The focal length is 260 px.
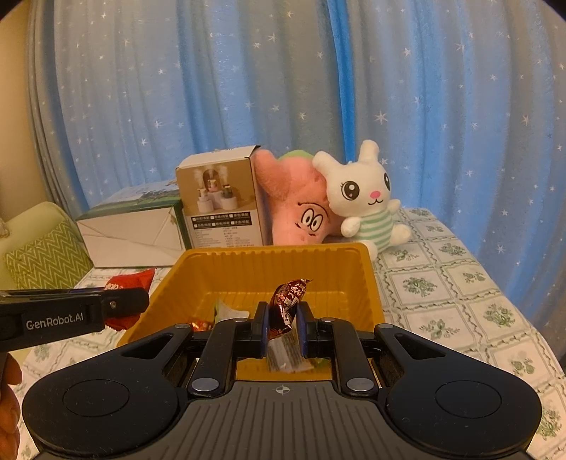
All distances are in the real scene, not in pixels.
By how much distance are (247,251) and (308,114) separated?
352 mm

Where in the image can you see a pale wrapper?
(227, 313)

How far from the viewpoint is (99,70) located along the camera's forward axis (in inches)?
26.35

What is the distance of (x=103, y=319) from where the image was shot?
11.0 cm

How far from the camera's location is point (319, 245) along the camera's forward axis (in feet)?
1.193

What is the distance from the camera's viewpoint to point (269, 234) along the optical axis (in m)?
0.488

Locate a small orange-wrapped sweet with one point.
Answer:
[201,325]

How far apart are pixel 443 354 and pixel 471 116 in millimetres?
679

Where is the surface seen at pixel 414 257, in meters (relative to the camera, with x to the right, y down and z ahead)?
(0.228, 0.022, 0.419)

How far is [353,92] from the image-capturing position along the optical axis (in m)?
0.497

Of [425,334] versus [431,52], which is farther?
[431,52]

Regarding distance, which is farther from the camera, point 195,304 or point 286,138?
point 286,138

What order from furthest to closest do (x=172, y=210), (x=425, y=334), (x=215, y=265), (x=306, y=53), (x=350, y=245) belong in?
1. (x=306, y=53)
2. (x=172, y=210)
3. (x=215, y=265)
4. (x=350, y=245)
5. (x=425, y=334)

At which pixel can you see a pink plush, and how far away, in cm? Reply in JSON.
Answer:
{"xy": [297, 206], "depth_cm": 44.1}

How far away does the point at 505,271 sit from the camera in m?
0.589

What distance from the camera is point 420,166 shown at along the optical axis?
0.547 m

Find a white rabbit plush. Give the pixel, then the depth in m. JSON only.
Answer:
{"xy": [364, 197], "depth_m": 0.390}

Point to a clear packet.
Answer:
[284,356]

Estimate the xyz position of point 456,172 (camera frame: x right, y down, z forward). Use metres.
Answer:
(0.452, -0.187, 0.563)

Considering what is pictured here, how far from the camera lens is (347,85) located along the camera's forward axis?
497mm

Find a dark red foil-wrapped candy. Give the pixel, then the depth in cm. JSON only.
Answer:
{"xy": [287, 300], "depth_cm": 14.6}

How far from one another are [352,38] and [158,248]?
0.593 m

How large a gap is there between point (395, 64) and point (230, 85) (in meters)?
0.416
